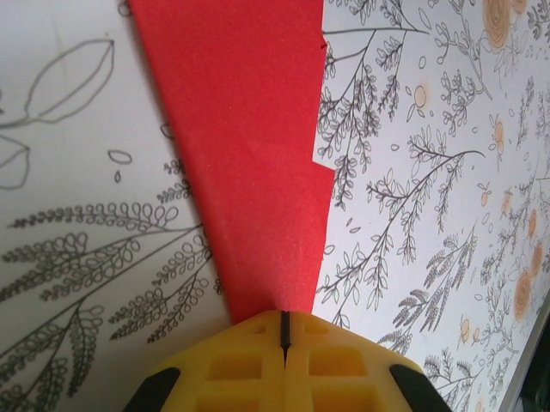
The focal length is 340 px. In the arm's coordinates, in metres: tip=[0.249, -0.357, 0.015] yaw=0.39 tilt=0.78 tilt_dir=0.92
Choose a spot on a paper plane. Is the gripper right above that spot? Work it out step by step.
Paper plane: at (249, 154)
Where the gripper would land: (276, 324)
Gap right in the image ≈ -0.011 m
Gap up in the image ≈ 0.048 m
Image right, in the arm's axes = (cos(yaw), sin(yaw)) = (cos(0.39), sin(0.39)) = (0.925, 0.380)
Image up, in the arm's axes = (-sin(yaw), cos(yaw)) = (-0.380, 0.925)
Move = gap right × image right + gap up × image up = -0.011 × (0.925, 0.380) + 0.048 × (-0.380, 0.925) = (-0.028, 0.040) m
New position = tip + move = (0.249, -0.357) + (-0.028, 0.040) = (0.221, -0.317) m
Distance to move = √((-0.028)² + 0.040²) = 0.049 m
Lined up (within 0.02 m)? 0.049 ≥ 0.02, so no
